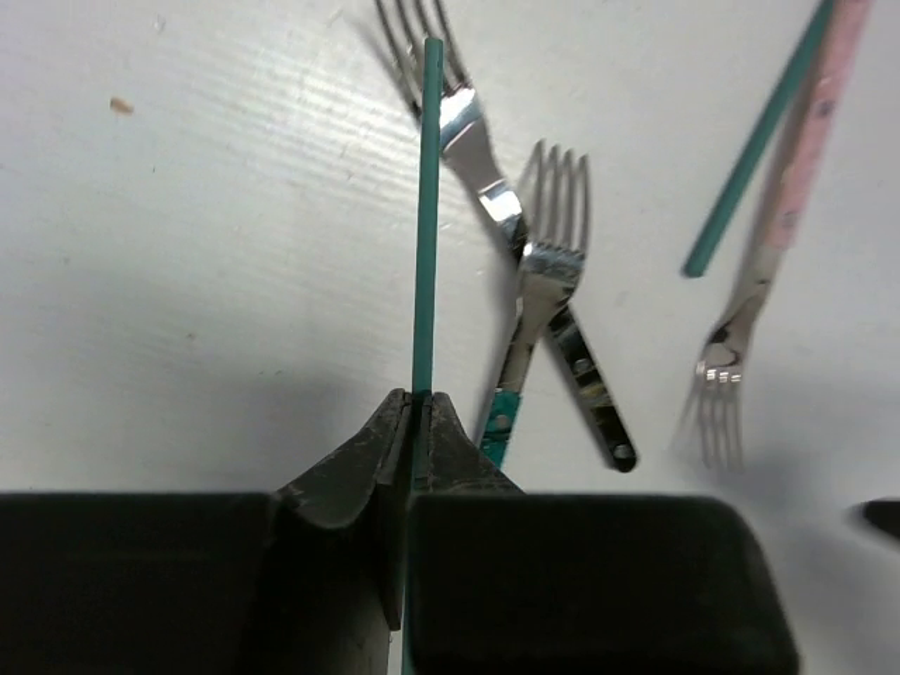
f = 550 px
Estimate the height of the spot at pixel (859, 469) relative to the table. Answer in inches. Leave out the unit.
0
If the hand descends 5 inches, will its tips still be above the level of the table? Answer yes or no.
No.
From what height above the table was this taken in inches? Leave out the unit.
8
